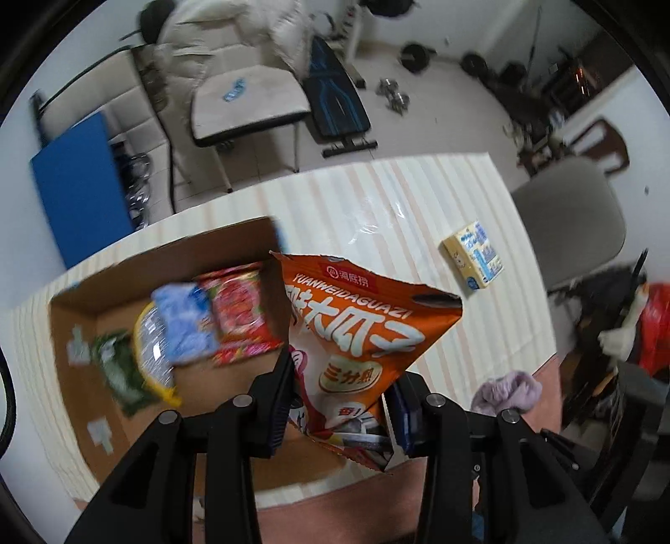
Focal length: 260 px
Depth to the spot at pixel x=387, y=445, please. Give it in cm.
=> 8.2 centimeters
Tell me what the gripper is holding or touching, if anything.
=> The gripper is holding an orange snack bag with white lettering.
Estimate the camera's range to the spot at pixel x=508, y=164. Give it in cm.
=> 146.9 centimeters
Let me know the depth of the yellow-blue tissue pack at x=473, y=260. Give it in cm.
=> 34.0 centimeters
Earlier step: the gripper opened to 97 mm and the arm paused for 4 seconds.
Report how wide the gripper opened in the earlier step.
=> The gripper opened to 97 mm.
How far is it from the yellow-blue tissue pack at x=473, y=260 over to the spot at pixel x=508, y=164 in cm?
=> 179.6 centimeters
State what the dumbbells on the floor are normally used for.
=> Strength training
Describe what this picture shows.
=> Two black gripper jaws hold an orange snack bag over a striped table with an open cardboard box of colourful packages, with chairs and exercise equipment in the background.
